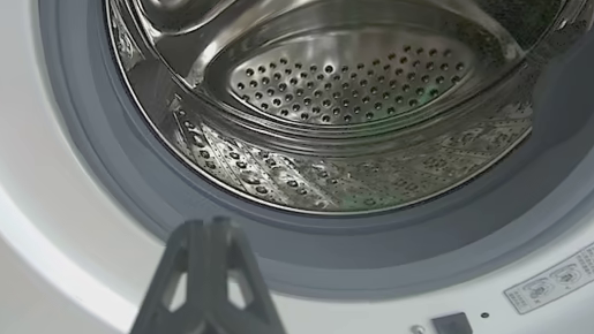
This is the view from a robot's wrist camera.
- If you stretched a string from the surface at (344, 53) straight to the surface at (371, 240), how long would it be?
- 364 millimeters
- How far is it from the drum seen at (337, 12) over to the surface at (305, 15)?
- 38 millimeters
- Quick one: depth of the drum seen at (337, 12)?
- 698 millimeters
- At what distance from the camera does the surface at (145, 243) appear?
- 395 millimeters
- What's the distance to the surface at (465, 262) from the camera position?
- 378 millimeters
- Tell me how far into the scene the surface at (145, 2) sits, measured from the camera.
- 703 millimeters
